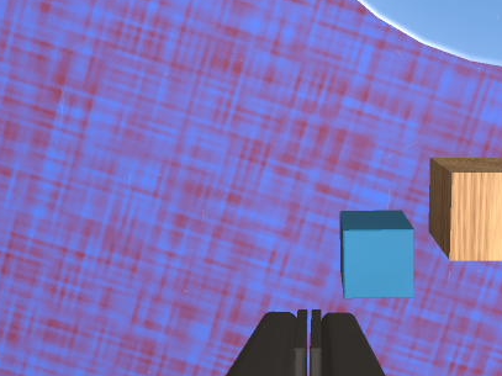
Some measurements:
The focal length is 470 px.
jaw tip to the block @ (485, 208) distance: 3.8 inches.
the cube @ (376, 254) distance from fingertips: 3.1 inches.
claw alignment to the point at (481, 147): Right: 3.0 inches; up: 1.3 inches.
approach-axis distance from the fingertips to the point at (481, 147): 4.0 inches.
